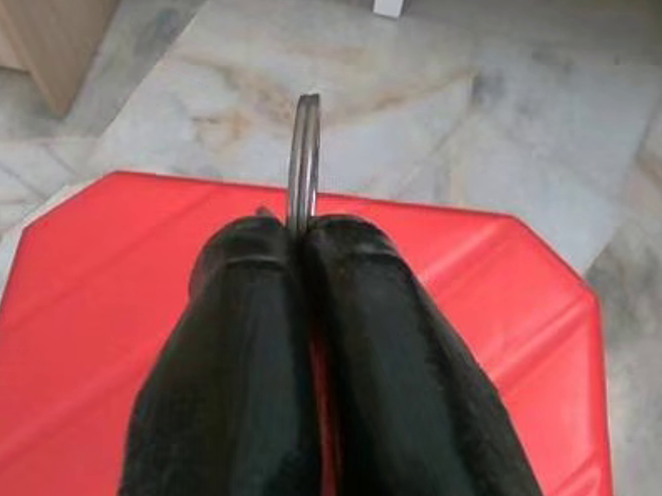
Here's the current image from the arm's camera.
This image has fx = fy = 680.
Which is nearer in depth, the spot at pixel 589,483 or the spot at pixel 463,238?

The spot at pixel 589,483.

For this image, determine the depth of the spot at pixel 625,133. In centimeters, please. No need to be exact. Write numbers in words.

Eighty-seven centimetres.

Give me the direct distance from the spot at pixel 589,483 to the spot at pixel 139,103. In centimeters, please. No need to be exact. Write numbers in words.

Seventy-three centimetres.

From the camera, how far is the spot at pixel 456,71, in centimeters? No need to be exact. Write numbers in words.

Ninety centimetres.

For the spot at pixel 446,330 and the spot at pixel 190,220, which is farther from the camera?

The spot at pixel 190,220.

Check whether the distance from the camera to the spot at pixel 139,103 is below 41 centimetres. (yes/no)

No.

Estimate the real-world distance between the spot at pixel 625,133 and the spot at pixel 463,238. In centimeters, please. No need to be exact. Write numbers in words.

Sixty-six centimetres.

Roughly how far is the spot at pixel 446,330 from the spot at pixel 456,71 in the actual scene, in centimeters? No need to be exact. Write numbers in words.

Eighty-seven centimetres.

